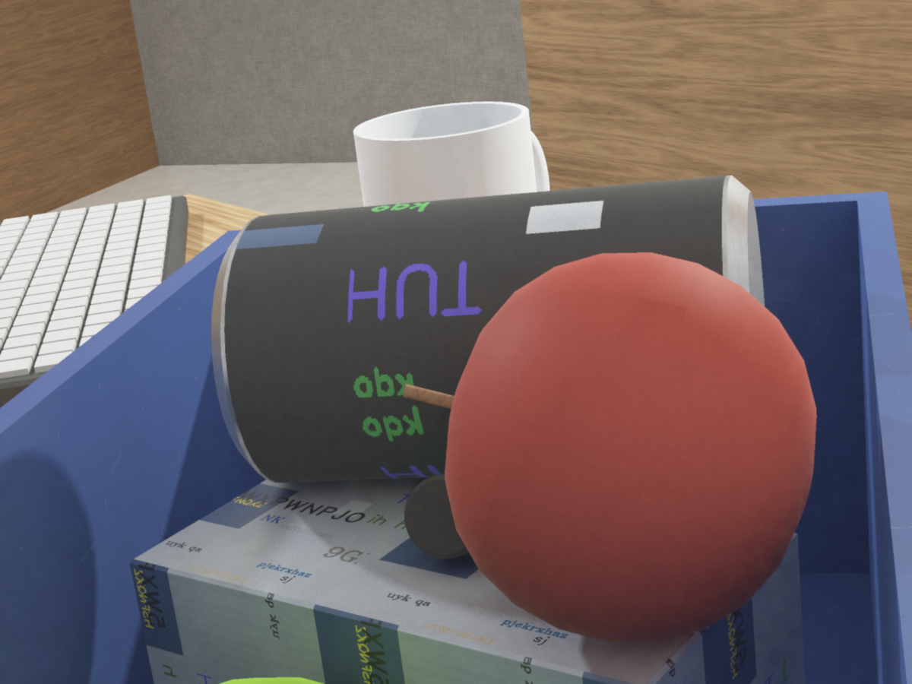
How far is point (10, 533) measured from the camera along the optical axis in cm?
33.6

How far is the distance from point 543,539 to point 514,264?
0.090 meters

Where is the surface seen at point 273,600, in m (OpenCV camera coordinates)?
(-0.039, 0.055, 0.329)

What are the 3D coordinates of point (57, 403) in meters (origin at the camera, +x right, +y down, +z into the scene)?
(-0.093, 0.014, 0.358)

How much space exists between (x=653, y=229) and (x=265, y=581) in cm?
11.3

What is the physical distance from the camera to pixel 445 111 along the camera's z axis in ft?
2.442

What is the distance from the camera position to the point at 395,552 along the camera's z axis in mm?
341

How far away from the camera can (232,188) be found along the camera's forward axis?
4521 millimetres

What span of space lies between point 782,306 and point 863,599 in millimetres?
90

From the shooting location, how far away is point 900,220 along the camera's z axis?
1.016 metres

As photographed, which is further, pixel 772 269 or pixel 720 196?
pixel 772 269

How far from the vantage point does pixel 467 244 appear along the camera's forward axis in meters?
0.342

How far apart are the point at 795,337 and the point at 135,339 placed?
0.619 ft

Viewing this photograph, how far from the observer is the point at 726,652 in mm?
304

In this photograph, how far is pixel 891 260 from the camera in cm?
37.6

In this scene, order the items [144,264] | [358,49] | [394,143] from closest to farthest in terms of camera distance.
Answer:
[394,143]
[144,264]
[358,49]

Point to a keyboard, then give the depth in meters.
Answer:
(79,277), 0.861 meters
